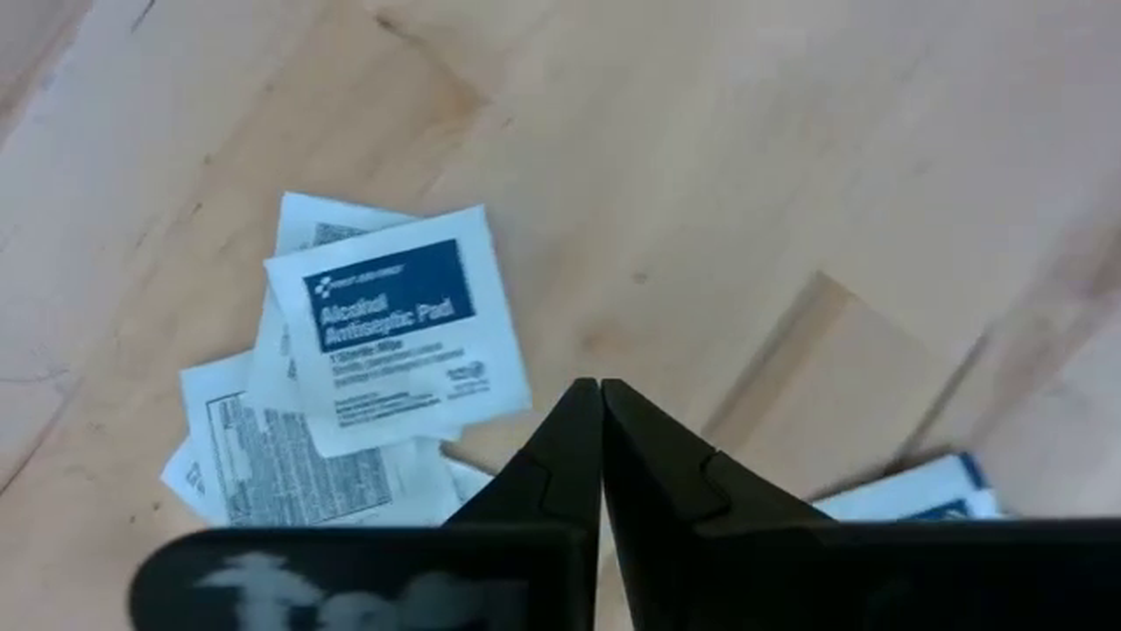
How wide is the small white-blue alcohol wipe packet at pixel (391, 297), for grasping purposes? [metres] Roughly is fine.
0.05
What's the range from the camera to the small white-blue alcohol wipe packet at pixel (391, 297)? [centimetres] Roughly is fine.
13
